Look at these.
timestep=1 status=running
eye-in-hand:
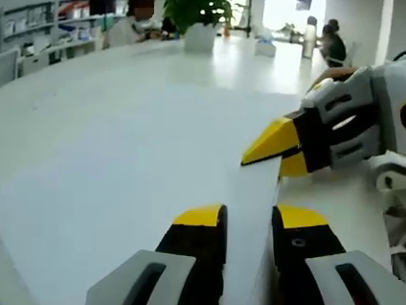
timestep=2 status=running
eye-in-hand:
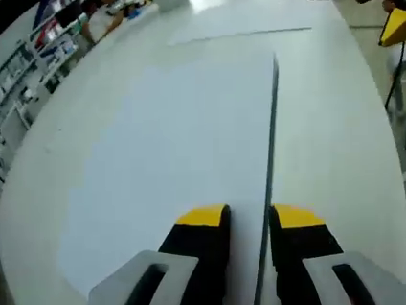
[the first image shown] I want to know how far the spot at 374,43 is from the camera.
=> 339.4 cm
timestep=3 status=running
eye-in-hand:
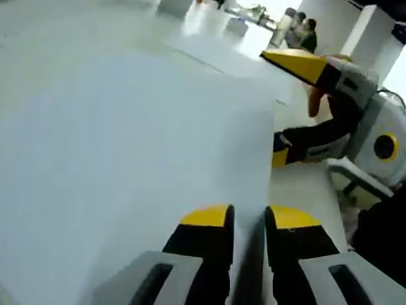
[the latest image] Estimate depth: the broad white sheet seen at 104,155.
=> 14.1 cm
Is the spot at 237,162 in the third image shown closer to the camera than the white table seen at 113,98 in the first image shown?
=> Yep
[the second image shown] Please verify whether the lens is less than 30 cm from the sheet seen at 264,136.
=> Yep
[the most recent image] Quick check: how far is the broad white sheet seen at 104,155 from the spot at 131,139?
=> 2.8 cm
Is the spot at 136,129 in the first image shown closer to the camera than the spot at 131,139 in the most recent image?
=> Nope
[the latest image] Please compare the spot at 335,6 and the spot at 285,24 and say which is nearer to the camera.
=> The spot at 285,24
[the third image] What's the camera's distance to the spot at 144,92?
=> 20.9 cm
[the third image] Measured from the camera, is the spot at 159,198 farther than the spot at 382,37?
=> Nope
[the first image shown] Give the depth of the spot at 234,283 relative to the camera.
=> 9.3 cm
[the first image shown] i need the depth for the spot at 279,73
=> 52.4 cm
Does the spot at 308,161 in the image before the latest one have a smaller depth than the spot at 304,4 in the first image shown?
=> Yep
